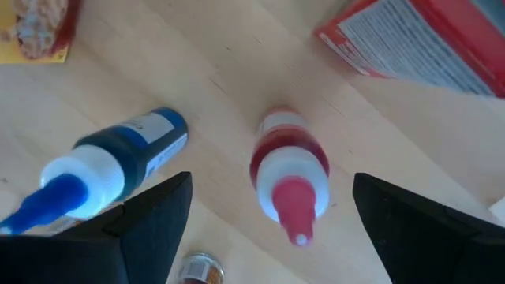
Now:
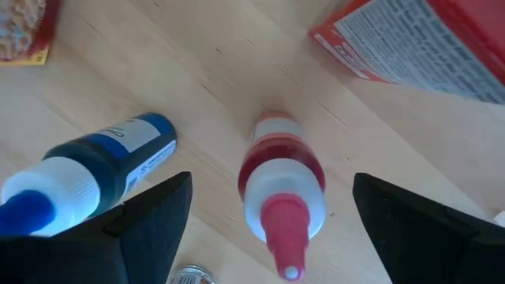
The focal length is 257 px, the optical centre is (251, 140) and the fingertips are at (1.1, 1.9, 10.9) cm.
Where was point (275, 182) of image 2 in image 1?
[285, 166]
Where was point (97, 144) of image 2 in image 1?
[120, 135]
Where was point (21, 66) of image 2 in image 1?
[43, 64]
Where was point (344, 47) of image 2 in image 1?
[347, 46]
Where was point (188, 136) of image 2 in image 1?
[199, 130]
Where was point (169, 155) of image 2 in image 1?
[181, 147]
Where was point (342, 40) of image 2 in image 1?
[345, 39]
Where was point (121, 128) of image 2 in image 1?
[139, 121]
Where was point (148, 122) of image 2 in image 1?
[163, 116]
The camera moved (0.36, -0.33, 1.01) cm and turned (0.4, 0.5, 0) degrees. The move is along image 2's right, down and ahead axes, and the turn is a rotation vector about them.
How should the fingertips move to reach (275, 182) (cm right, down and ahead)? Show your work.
Same point in image 1: (285, 166)
Lens distortion: small
With the camera's turn undone = (285, 166) rotated by (-0.4, -0.5, 0) degrees = (283, 168)
Disparity in y = 168 − 182 = -14 px
Pixels from centre = 168 − 140 = 28 px
Depth = (focal length × move down − pixels from centre × move ahead) ÷ disparity = (257 × (-0.33) − 28 × 1.01) ÷ (-14) = (-84.81 − 28.28) ÷ (-14) = -113.09 ÷ (-14) = 8.1 cm
Right of the camera = (x − centre x) × depth ÷ focal length = (275 − 251) × 8.1 ÷ 257 = 0.8 cm
Down from the camera = (y − centre y) × depth ÷ focal length = (182 − 140) × 8.1 ÷ 257 = 1.3 cm
Offset = (right, down, depth) − fingertips = (0.8, 1.3, 8.1) − (1.1, 1.9, 10.9) = (-0.3, -0.6, -2.8) cm
Would closing now pinch that exact spot? maybe
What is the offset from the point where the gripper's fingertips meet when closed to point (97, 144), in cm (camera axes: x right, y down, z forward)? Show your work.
Same point in image 1: (120, 135)
Lens distortion: small
With the camera's turn undone = (120, 135) rotated by (-0.4, -0.5, 0) degrees = (117, 137)
Disparity in x = 117 − 97 = 20 px
Pixels from centre = 117 − 251 = -134 px
Depth = (focal length × move right − pixels from centre × move ahead) ÷ disparity = (257 × 0.36 − (-134) × 1.01) ÷ 20 = (92.52 − (-135.34)) ÷ 20 = 227.86 ÷ 20 = 11.4 cm
Right of the camera = (x − centre x) × depth ÷ focal length = (97 − 251) × 11.4 ÷ 257 = -6.8 cm
Down from the camera = (y − centre y) × depth ÷ focal length = (144 − 140) × 11.4 ÷ 257 = 0.2 cm
Offset = (right, down, depth) − fingertips = (-6.8, 0.2, 11.4) − (1.1, 1.9, 10.9) = (-7.9, -1.7, 0.5) cm
Would closing now pinch that exact spot? no
